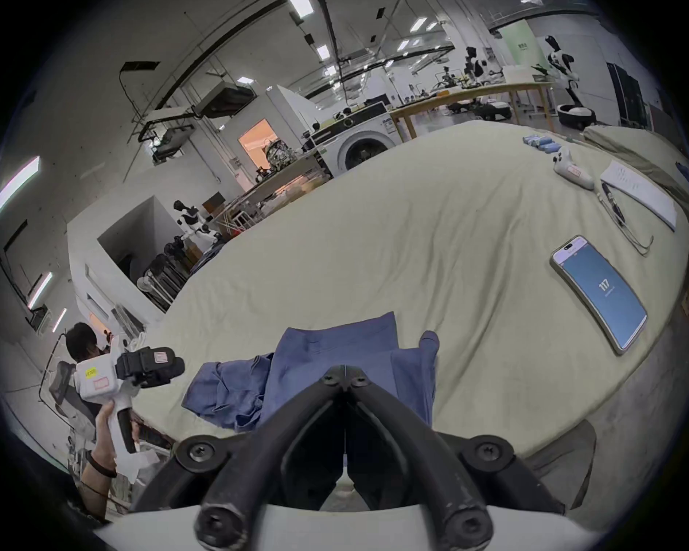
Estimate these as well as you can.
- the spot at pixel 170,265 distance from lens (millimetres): 3925
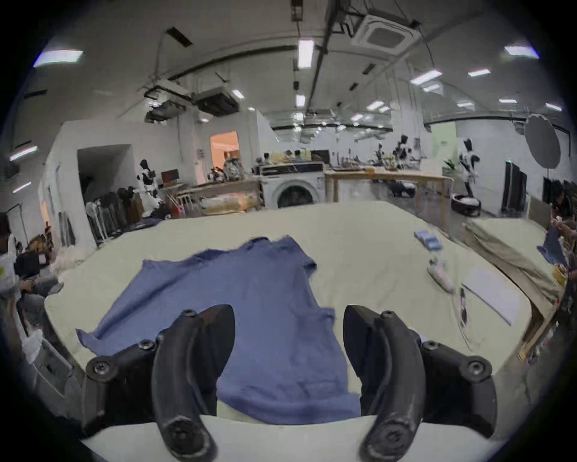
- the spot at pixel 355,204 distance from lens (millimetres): 1094
